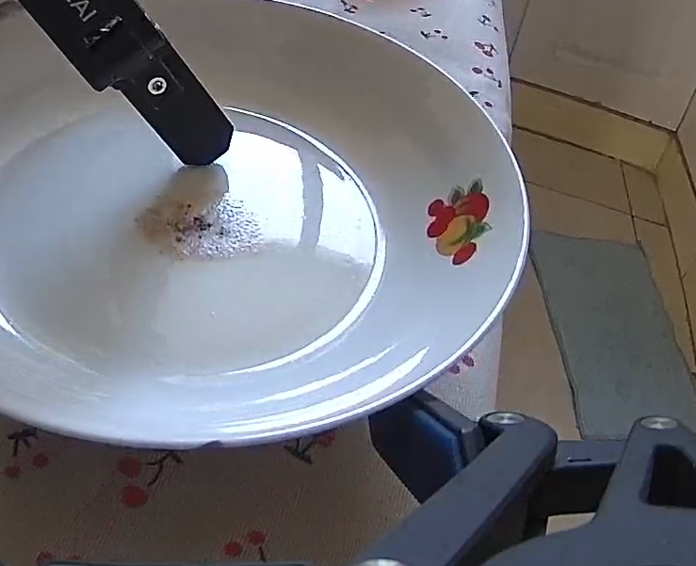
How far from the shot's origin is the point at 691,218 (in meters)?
1.143

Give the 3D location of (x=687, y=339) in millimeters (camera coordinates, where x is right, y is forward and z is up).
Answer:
(558, 1046, -101)

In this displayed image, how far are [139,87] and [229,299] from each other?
0.053 meters

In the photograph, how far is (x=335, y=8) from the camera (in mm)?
348

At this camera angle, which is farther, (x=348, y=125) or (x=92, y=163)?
(x=348, y=125)

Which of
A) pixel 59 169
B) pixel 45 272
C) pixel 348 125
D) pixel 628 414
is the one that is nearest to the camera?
pixel 45 272

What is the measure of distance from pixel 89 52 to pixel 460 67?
0.740 ft

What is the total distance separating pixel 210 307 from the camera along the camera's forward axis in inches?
6.19

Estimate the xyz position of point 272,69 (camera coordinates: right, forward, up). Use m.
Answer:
(-0.022, 0.205, 0.065)

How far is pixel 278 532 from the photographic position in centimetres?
15.6

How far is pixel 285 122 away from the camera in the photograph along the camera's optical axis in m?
0.202

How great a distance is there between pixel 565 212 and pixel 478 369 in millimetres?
1069

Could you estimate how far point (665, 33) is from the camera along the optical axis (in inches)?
45.40

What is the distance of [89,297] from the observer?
0.151 meters

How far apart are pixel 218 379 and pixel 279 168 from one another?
6.8cm

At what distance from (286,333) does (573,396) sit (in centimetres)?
85.2

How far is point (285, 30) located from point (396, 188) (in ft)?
0.206

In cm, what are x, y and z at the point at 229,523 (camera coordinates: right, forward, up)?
(-2.5, 15.5, -5.6)

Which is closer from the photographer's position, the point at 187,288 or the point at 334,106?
the point at 187,288

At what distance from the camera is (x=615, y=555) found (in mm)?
65

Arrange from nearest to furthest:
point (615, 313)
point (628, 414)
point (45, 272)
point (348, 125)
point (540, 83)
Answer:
point (45, 272) → point (348, 125) → point (628, 414) → point (615, 313) → point (540, 83)

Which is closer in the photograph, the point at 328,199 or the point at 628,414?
the point at 328,199

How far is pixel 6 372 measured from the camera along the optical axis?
0.385ft
